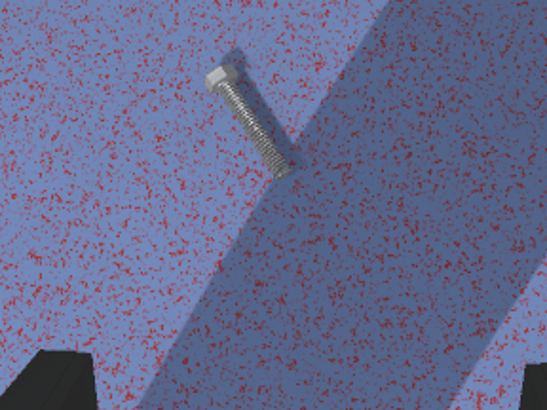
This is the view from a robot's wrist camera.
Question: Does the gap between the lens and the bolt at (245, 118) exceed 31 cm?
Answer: nope

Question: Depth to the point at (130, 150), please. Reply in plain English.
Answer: I'd estimate 23.9 cm.

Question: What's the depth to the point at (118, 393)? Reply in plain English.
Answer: Maybe 23.5 cm.

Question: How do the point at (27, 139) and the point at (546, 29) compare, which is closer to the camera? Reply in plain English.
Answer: The closer one is the point at (546, 29).

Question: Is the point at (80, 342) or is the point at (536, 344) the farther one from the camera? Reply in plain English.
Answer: The point at (80, 342) sits farther back.

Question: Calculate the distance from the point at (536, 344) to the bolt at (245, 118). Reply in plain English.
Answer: roughly 11.3 cm

